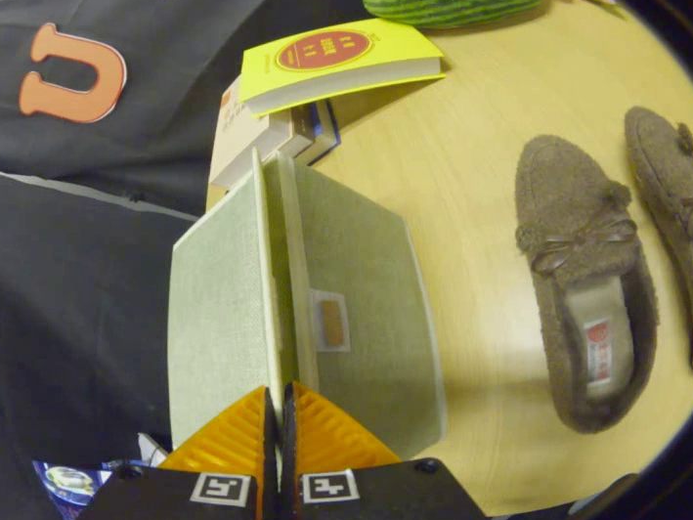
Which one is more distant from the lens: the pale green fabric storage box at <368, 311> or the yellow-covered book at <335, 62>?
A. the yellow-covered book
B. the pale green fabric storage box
A
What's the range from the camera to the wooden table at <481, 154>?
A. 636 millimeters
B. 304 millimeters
B
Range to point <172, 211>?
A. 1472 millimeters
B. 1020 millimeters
B
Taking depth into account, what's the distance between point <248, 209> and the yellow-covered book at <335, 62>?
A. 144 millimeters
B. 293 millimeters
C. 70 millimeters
B
